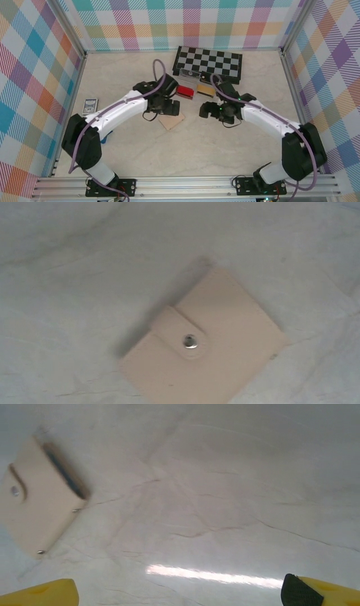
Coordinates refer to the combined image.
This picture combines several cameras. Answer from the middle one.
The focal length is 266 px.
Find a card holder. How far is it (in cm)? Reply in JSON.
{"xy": [204, 349], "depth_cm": 18.8}
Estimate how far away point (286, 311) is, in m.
0.207
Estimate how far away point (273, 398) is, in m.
0.213
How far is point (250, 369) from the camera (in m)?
0.199
